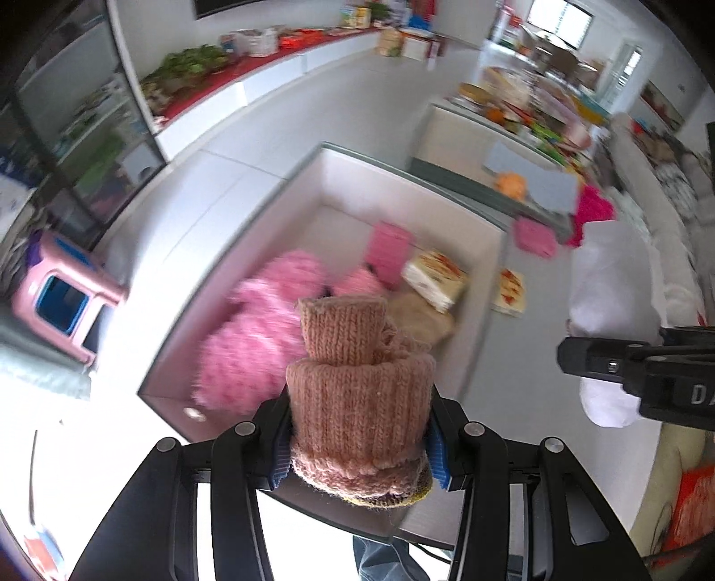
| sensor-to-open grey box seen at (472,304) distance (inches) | 9 |
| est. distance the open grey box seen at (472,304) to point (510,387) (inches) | 4 |
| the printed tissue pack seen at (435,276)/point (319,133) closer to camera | printed tissue pack seen at (435,276) |
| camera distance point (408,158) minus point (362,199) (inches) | 3 |
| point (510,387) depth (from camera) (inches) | 10 |
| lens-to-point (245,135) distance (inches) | 45 |
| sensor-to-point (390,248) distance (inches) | 11 |
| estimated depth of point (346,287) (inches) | 9 |
